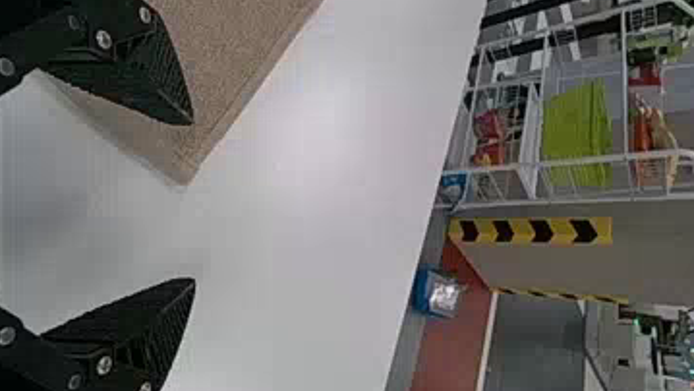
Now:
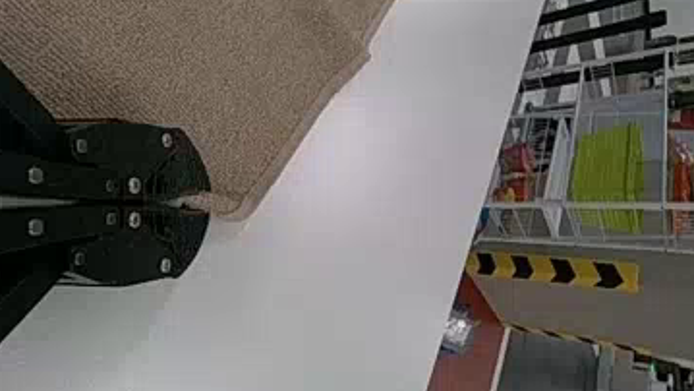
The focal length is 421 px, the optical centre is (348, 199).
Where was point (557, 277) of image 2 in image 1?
[537, 237]
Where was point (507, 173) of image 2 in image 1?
[482, 140]
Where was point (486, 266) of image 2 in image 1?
[469, 233]
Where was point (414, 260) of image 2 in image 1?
[385, 195]
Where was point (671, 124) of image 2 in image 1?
[632, 81]
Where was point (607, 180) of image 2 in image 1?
[575, 138]
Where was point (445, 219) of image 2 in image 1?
[411, 161]
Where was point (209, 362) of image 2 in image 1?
[218, 263]
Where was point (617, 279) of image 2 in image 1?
[592, 233]
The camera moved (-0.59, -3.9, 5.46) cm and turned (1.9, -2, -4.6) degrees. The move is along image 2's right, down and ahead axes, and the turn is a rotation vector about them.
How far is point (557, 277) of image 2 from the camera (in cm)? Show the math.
Same point in image 1: (537, 237)
Lens distortion: small
Corrected for the turn = (537, 237) rotated by (-1.9, 2, 4.6) degrees = (551, 268)
Disparity in y = 268 − 277 = -9 px, too small to triangulate
Estimated depth ≈ 201.7 cm
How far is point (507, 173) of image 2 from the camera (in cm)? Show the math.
Same point in image 1: (482, 140)
Lens distortion: small
Corrected for the turn = (482, 140) rotated by (-1.9, 2, 4.6) degrees = (502, 165)
Disparity in y = 165 − 173 = -8 px, too small to triangulate
Estimated depth ≈ 166.1 cm
